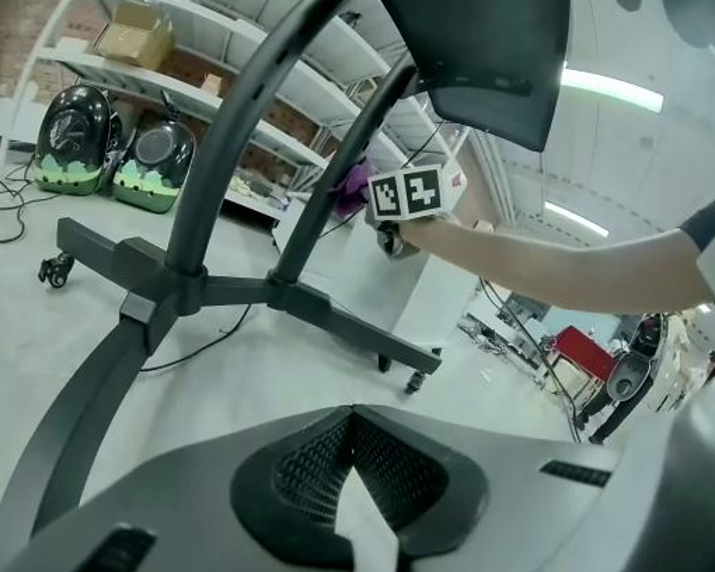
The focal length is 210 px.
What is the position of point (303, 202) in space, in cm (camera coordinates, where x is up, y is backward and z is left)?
(42.2, -101.4, 26.6)

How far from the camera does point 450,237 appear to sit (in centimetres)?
28.8

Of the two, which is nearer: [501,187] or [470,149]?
[470,149]

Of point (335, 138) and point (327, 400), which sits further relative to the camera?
point (335, 138)

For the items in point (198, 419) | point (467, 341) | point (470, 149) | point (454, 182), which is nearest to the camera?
point (198, 419)

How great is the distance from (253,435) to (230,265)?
28.21 inches

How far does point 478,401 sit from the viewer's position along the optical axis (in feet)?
2.340

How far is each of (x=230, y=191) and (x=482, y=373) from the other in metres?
1.804

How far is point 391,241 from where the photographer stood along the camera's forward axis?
1.193 ft

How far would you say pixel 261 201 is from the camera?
1.228 m

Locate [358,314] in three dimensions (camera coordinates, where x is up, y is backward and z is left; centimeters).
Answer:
(-8.1, -59.6, -0.2)

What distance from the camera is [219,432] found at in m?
0.199

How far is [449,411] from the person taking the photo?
21.26 inches

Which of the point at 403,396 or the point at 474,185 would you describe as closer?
the point at 403,396

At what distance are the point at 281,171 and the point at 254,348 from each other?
1803mm

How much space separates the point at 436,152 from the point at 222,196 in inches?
92.63

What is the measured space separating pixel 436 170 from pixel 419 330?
0.454m

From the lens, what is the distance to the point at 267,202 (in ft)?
4.180

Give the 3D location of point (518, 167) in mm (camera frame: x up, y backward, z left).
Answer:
(2144, -3044, -2840)

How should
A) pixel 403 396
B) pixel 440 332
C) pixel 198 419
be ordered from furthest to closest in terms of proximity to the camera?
pixel 440 332 > pixel 403 396 > pixel 198 419

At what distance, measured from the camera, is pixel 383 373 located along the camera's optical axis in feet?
1.806

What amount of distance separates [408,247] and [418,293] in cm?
19.2

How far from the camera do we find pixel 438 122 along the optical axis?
6.567ft
